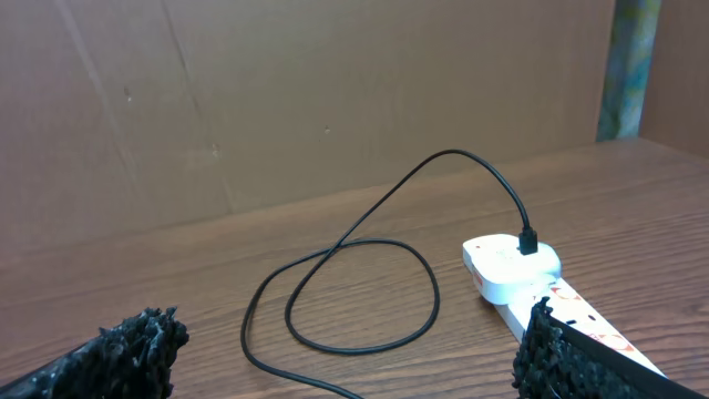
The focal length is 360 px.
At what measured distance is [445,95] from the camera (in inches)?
23.34

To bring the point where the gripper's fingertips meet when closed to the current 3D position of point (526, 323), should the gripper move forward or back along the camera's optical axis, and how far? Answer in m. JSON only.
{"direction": "forward", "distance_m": 0.190}

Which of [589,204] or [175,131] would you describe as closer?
[589,204]

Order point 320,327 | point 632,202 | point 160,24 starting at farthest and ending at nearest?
point 160,24, point 632,202, point 320,327

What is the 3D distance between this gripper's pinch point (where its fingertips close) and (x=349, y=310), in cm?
28.6

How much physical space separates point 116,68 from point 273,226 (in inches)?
13.22

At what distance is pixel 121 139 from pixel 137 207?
0.122 meters

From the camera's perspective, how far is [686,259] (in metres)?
0.351

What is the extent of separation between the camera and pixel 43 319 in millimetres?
448

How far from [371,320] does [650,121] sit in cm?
61.5

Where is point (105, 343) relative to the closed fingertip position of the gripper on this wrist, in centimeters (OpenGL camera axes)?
(-4.9, 0.6, 2.4)

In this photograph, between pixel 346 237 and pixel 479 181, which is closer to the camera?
pixel 346 237

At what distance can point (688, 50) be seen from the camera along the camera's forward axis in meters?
0.529

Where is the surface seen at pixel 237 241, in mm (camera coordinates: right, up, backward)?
(-172, -66, -545)

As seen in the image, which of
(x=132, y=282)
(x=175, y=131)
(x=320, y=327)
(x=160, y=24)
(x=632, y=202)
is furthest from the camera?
(x=175, y=131)

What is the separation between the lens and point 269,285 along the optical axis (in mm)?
429

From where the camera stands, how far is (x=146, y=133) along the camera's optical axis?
1.899ft

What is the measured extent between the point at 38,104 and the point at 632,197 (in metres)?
0.864

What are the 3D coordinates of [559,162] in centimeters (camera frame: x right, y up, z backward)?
(34.9, 5.9, -59.7)

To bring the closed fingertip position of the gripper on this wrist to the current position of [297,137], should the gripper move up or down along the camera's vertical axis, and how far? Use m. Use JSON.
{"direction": "up", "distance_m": 0.135}

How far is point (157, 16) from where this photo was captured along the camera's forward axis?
517 mm

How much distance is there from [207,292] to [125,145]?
313 millimetres

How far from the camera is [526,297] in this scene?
301 mm

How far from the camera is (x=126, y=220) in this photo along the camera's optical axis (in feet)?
2.072

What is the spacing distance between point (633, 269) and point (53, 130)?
799 mm

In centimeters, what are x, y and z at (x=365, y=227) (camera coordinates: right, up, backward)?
(2.0, -4.3, -51.3)
